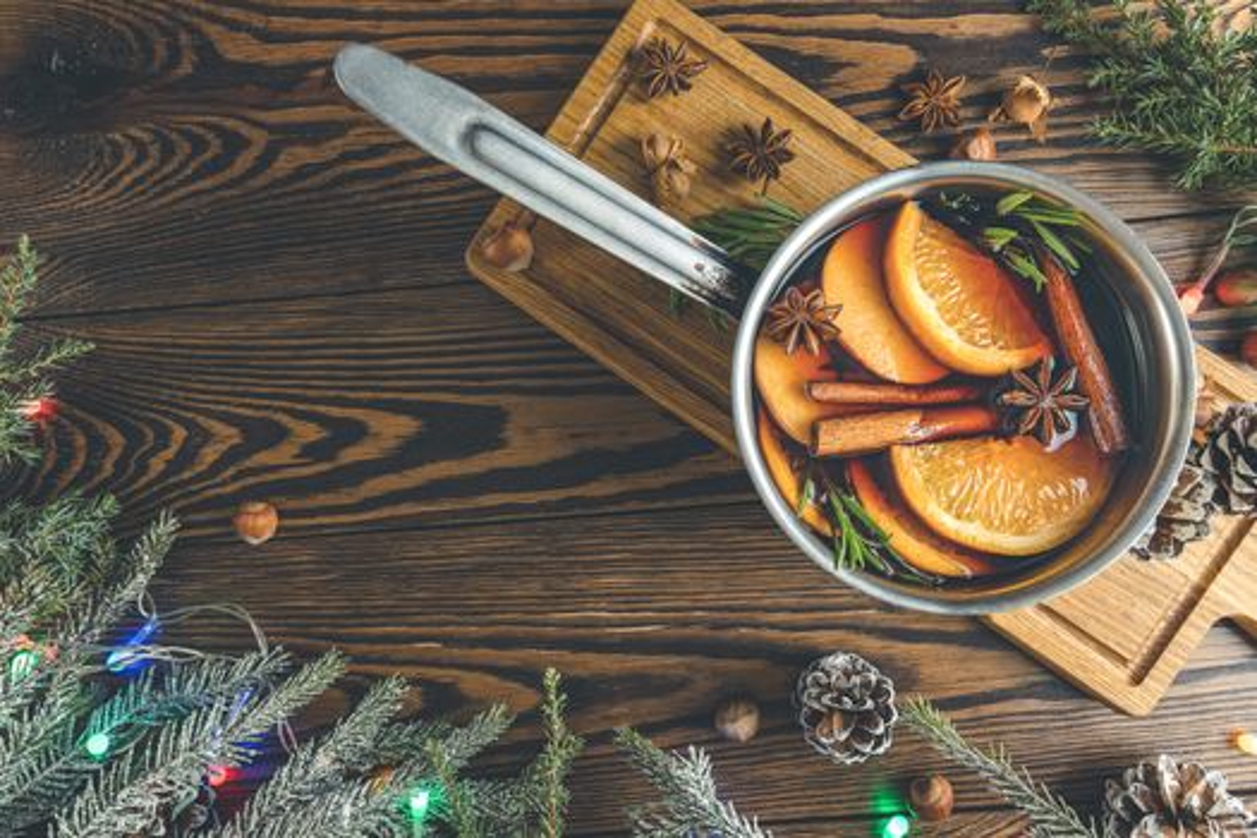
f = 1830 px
For the rosemary sprig at 1016,228, the width is 2.7 cm.
The cinnamon stick at 1085,357 is approximately 1.1 cm in width.
Measured across, the star anise at 1045,403 comes to 2.9 cm.
The actual length of the metal saucepan at 717,283 is close to 31.6 cm.
At full length, the orange slice at 1004,492 measures close to 7.3 cm.
The cinnamon stick at 1085,357 lies at a distance from the pine cone at 1234,458 of about 6.9 cm.
